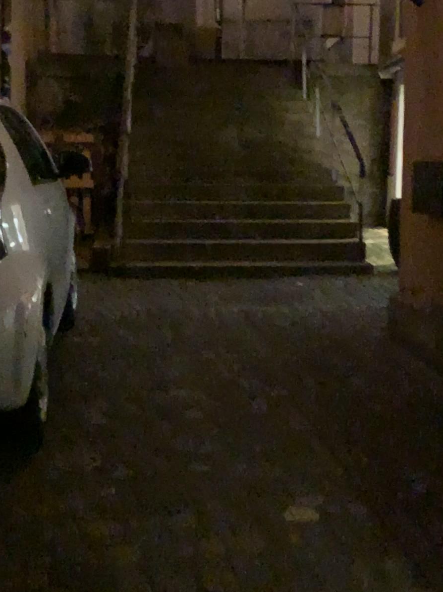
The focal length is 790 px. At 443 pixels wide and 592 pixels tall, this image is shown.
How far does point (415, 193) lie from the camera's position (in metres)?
4.58

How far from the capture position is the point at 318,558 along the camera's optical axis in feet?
8.18

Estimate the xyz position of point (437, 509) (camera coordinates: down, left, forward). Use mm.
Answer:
(729, -741, 2783)

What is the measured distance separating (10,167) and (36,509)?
1.36m

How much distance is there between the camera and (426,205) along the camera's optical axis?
441cm

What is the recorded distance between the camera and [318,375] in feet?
13.8

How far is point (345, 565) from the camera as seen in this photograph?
8.04 feet

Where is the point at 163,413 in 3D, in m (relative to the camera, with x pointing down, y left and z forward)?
(0.53, 0.27, 3.66)

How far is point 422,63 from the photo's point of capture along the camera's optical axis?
4.42 m

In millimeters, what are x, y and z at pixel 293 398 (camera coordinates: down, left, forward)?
(489, -344, 3857)

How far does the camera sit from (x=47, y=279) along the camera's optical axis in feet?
15.4

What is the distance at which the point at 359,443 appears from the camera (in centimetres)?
334

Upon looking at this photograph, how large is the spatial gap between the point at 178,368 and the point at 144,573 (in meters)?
1.95

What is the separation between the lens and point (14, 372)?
115 inches
